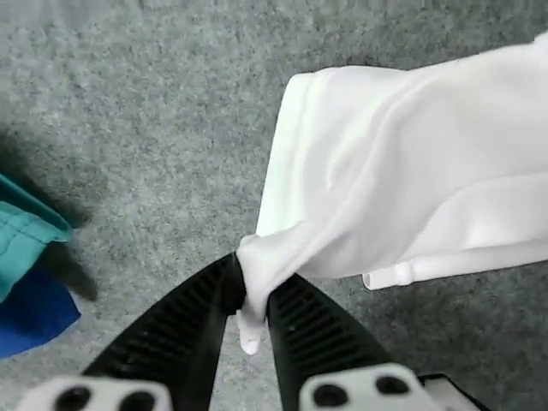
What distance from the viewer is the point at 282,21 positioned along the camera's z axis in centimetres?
15.9

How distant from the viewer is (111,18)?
0.552 ft

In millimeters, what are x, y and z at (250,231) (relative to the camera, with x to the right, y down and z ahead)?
(-6, 14, 181)

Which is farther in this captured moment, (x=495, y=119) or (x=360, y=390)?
(x=495, y=119)

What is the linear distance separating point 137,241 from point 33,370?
10.3cm

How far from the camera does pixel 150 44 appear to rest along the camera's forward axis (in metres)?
0.169

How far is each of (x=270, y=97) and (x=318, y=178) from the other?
42 mm

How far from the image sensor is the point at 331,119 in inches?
5.89

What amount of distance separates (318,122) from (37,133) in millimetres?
133

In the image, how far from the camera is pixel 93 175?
0.186 m

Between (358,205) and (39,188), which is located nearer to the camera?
(358,205)

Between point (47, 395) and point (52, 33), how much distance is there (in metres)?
0.160

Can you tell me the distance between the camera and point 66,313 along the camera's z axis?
0.185 meters

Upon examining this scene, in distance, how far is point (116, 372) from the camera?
0.078m

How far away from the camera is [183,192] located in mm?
181

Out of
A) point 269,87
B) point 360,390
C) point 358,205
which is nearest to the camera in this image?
point 360,390

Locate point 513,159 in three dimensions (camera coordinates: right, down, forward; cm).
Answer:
(8.9, -1.5, 13.9)
